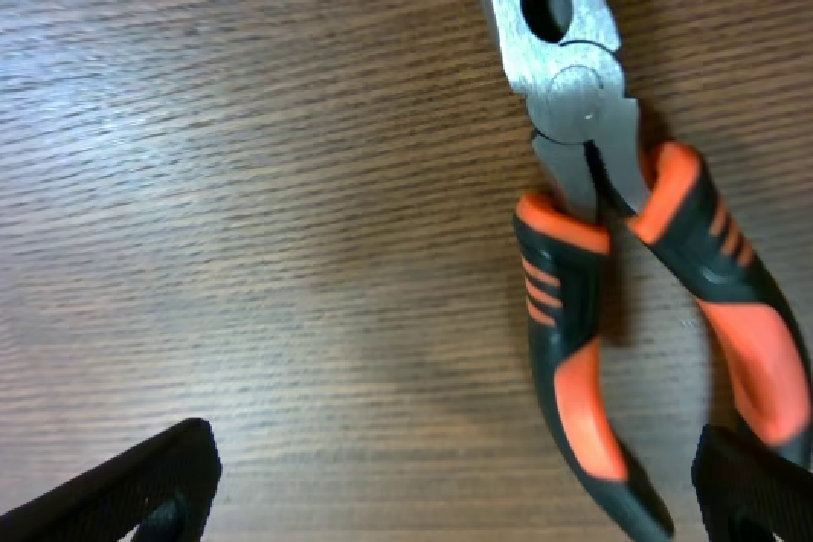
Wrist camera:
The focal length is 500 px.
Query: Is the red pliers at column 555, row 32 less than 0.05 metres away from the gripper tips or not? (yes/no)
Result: No.
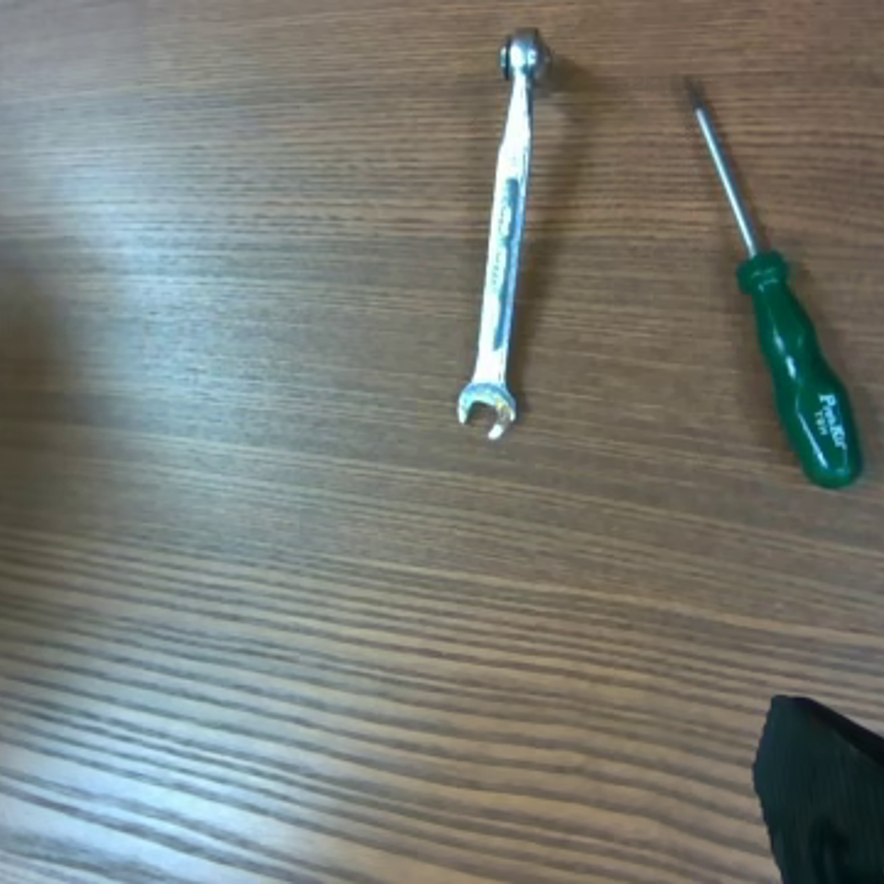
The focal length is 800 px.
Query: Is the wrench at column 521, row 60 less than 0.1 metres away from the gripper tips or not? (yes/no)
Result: No.
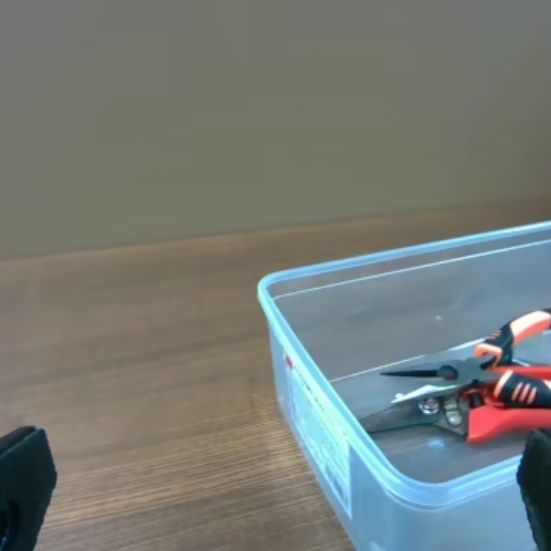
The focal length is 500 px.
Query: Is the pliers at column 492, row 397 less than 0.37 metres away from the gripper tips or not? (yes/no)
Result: Yes.
